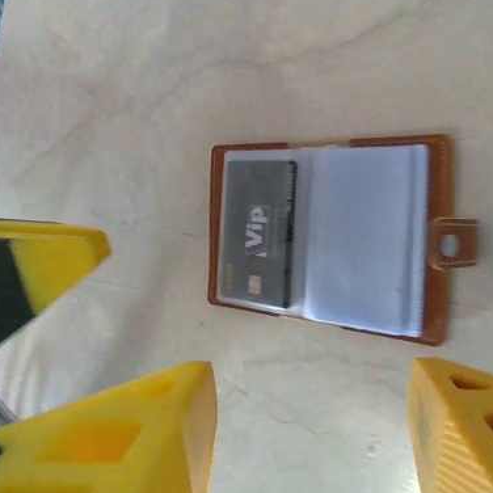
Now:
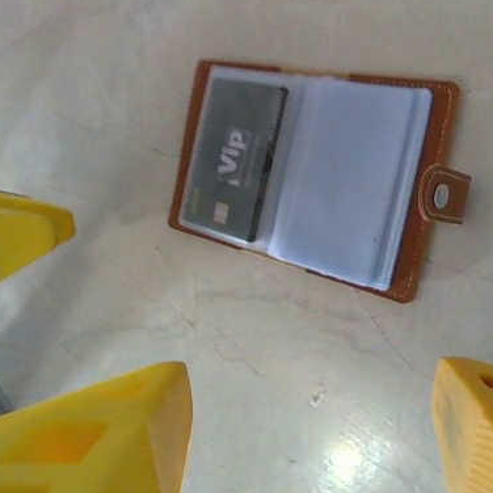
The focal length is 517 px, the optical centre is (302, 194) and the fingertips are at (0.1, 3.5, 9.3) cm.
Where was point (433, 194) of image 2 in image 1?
[440, 246]
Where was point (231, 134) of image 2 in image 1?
[252, 210]
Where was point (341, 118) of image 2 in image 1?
[349, 182]
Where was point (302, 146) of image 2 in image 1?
[318, 212]
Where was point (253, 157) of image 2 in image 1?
[275, 229]
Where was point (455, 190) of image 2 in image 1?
[462, 236]
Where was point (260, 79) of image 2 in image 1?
[270, 156]
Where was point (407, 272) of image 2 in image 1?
[435, 316]
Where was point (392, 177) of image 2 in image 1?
[404, 230]
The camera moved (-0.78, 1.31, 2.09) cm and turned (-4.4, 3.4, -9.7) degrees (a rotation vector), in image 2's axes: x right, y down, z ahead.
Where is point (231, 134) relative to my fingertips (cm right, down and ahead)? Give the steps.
Same point in image 1: (252, 210)
Lens distortion: small
With the camera's turn undone = (252, 210) rotated by (4.4, -3.4, 9.7) degrees = (222, 159)
Shift in y = 159 - 134 = 25 px
Pixels from centre = 159 - 194 = -35 px
Depth = (focal length * move down - pixels from centre * move ahead) / shift = (517 * 1.31 - (-35) * 2.09) / 25 = (677.27 - (-73.15)) / 25 = 750.42 / 25 = 30.0 cm
Right of the camera = (x - centre x) * depth / focal length = (231 - 302) * 30.0 / 517 = -4.1 cm
Down from the camera = (y - centre y) * depth / focal length = (134 - 194) * 30.0 / 517 = -3.5 cm
Offset = (right, down, depth) - fingertips = (-4.1, -3.5, 30.0) - (0.1, 3.5, 9.3) = (-4.2, -7.0, 20.7) cm
If I closed now, would that point be between the fingertips? no
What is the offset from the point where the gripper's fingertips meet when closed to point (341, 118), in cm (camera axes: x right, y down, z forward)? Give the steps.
Same point in image 1: (349, 182)
Lens distortion: small
With the camera's turn undone = (349, 182) rotated by (4.4, -3.4, 9.7) degrees = (323, 148)
Shift in y = 148 - 118 = 30 px
Pixels from centre = 148 - 194 = -46 px
Depth = (focal length * move down - pixels from centre * move ahead) / shift = (517 * 1.31 - (-46) * 2.09) / 30 = (677.27 - (-96.14)) / 30 = 773.41 / 30 = 25.8 cm
Right of the camera = (x - centre x) * depth / focal length = (341 - 302) * 25.8 / 517 = 1.9 cm
Down from the camera = (y - centre y) * depth / focal length = (118 - 194) * 25.8 / 517 = -3.8 cm
Offset = (right, down, depth) - fingertips = (1.9, -3.8, 25.8) - (0.1, 3.5, 9.3) = (1.8, -7.3, 16.5) cm
If I closed now, would that point be between the fingertips? no
